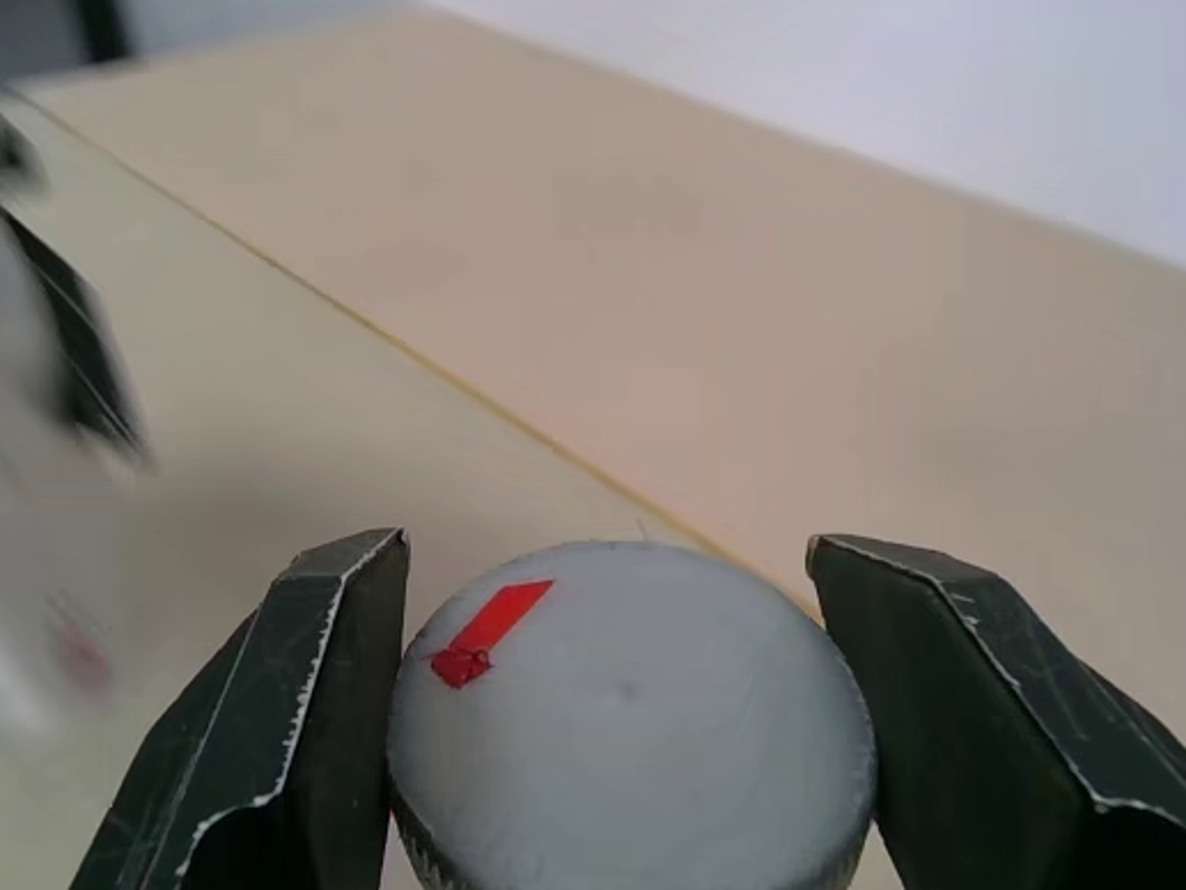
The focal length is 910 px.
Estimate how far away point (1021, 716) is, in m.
0.062
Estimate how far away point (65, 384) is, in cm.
13.9
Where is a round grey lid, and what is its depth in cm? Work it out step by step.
Pixel: (631, 739)
Endpoints: (392, 777), (873, 744)
Apparent size = √((873 − 392)² + (777 − 744)²) = 482 px
Actual size ≈ 4.2 cm
Distance from the camera = focal length × actual size / apparent size = 910 × 4.2 / 482 = 7.9 cm
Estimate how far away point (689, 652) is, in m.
0.086
